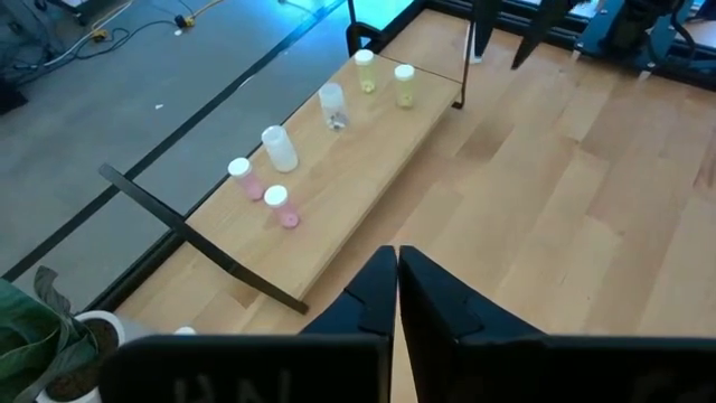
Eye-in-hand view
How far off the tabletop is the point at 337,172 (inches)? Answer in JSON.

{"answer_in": 1.7}

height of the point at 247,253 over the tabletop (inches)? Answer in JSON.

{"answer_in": 1.7}

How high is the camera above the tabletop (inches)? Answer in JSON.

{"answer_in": 17.1}

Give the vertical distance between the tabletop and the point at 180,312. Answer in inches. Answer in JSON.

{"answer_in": 0.0}

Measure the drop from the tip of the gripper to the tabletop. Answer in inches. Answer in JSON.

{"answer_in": 13.0}

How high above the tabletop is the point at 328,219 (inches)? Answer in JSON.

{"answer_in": 1.7}

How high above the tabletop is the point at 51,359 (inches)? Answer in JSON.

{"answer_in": 5.6}

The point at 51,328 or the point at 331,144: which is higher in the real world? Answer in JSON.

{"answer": "point at 51,328"}

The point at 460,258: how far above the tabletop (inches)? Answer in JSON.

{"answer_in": 0.0}

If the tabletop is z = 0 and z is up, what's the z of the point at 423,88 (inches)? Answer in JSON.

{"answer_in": 1.8}

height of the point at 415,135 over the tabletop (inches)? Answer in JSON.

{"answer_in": 1.8}

